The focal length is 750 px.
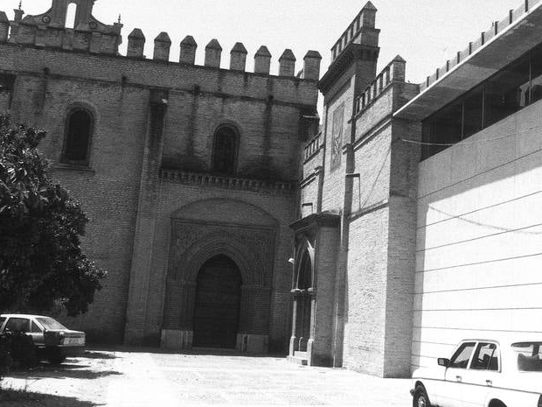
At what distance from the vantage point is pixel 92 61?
35.2m

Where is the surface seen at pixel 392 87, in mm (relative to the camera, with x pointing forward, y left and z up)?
(22958, -3756, 3584)

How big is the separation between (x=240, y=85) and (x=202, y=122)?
2.54 m

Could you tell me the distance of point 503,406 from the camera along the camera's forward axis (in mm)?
9955

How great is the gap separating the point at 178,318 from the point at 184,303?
668 millimetres

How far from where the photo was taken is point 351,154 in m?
27.0

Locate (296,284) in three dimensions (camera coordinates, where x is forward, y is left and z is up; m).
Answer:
(30.14, -1.07, -3.20)

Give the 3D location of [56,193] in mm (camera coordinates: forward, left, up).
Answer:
(17121, 4566, 235)

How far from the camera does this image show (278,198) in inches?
1391

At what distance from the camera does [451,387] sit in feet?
37.8

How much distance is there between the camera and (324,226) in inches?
1083

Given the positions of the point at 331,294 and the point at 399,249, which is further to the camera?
the point at 331,294

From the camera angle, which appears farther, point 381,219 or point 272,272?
point 272,272

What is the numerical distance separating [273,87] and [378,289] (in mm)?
15912

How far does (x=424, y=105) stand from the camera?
21397 millimetres

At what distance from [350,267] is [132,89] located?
14769 millimetres

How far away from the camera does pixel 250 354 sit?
106 feet

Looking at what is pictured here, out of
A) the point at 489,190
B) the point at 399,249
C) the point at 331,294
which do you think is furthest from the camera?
the point at 331,294

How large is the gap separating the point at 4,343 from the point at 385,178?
12130mm

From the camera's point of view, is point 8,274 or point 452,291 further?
point 452,291

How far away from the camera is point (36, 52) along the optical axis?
115ft

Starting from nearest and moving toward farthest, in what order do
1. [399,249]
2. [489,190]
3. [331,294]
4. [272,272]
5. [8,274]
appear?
1. [8,274]
2. [489,190]
3. [399,249]
4. [331,294]
5. [272,272]

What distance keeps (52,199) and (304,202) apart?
18.7m
